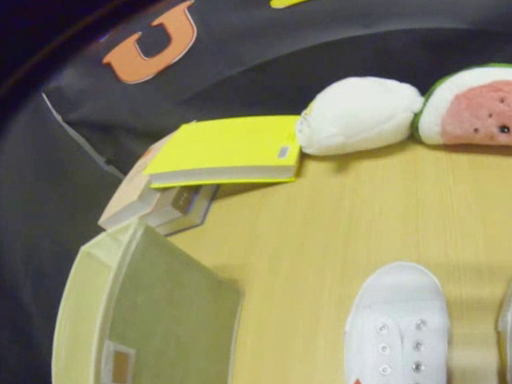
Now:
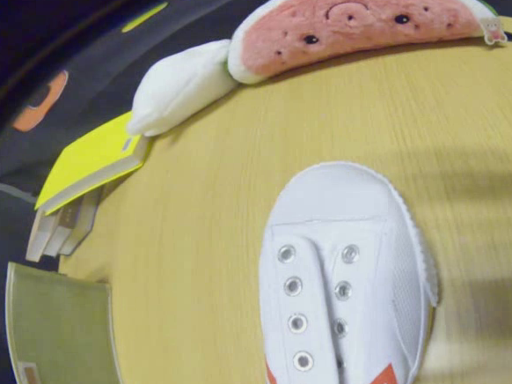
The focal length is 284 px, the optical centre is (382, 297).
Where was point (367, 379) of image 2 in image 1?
out of view
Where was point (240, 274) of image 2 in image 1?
[461, 307]
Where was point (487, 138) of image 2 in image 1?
out of view
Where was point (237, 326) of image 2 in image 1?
[457, 347]
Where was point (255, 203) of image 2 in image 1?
[469, 255]
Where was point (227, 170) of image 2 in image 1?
[428, 217]
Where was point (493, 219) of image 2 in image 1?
out of view
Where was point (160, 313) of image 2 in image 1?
[338, 324]
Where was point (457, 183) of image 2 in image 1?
out of view
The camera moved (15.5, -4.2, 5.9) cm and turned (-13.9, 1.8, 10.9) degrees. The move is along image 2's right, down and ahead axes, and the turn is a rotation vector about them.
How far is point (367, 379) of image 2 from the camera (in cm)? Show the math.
In image 1: out of view, so can't triangulate
Depth by eye ≈ 11.8 cm
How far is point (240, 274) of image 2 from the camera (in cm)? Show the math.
In image 1: (461, 307)
Lens distortion: too large to triangulate
Depth by eye ≈ 17.8 cm
